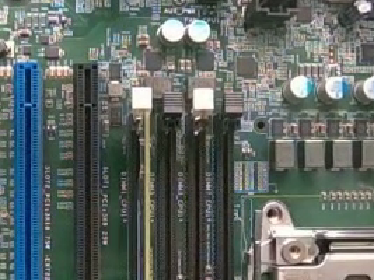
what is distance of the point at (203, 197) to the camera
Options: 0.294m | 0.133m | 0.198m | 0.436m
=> 0.198m
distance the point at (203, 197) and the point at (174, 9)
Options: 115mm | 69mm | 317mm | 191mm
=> 69mm
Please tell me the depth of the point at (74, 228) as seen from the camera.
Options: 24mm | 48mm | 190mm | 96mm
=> 190mm
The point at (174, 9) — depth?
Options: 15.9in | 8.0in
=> 8.0in
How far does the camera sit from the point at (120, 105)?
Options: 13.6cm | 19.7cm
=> 19.7cm
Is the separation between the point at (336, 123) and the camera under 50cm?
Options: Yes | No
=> Yes
